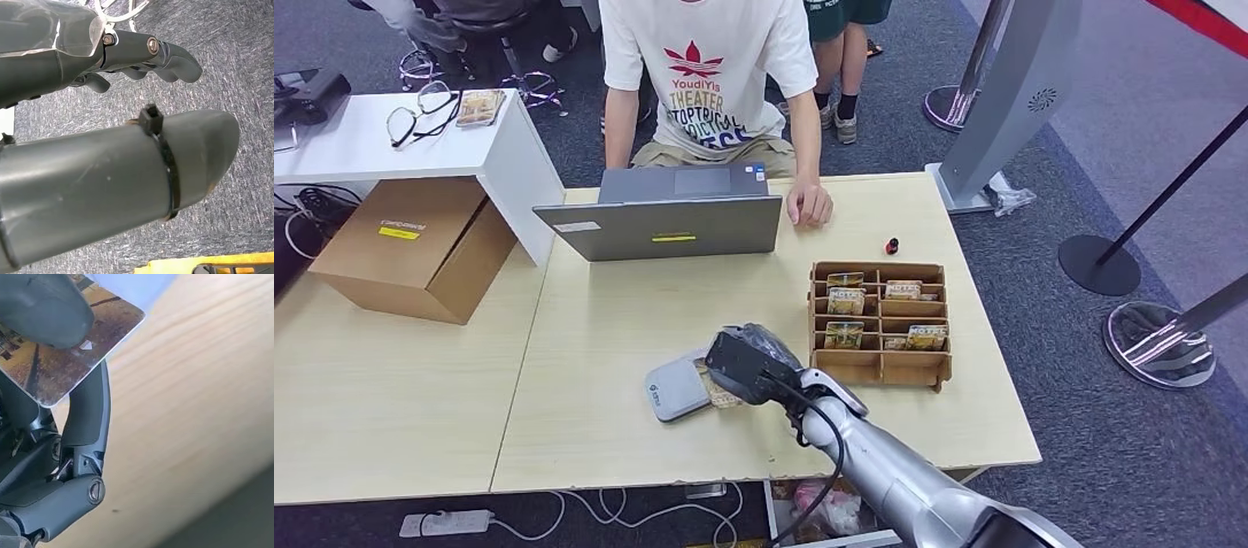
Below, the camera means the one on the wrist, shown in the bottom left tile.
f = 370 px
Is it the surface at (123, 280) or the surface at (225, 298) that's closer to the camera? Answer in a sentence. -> Of the surface at (225, 298) and the surface at (123, 280), the one nearer the lens is the surface at (123, 280).
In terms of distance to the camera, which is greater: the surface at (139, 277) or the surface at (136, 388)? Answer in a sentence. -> Of the surface at (139, 277) and the surface at (136, 388), the one farther from the camera is the surface at (136, 388).
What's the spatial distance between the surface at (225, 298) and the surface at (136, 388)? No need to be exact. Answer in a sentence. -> Measured in 3D, the distance from the surface at (225, 298) to the surface at (136, 388) is 4in.
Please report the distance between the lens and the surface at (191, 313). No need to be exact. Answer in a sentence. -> Measured from the camera, the surface at (191, 313) is 11in away.
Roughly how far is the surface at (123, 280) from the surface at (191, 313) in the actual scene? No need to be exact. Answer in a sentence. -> The Euclidean distance from the surface at (123, 280) to the surface at (191, 313) measures 3in.
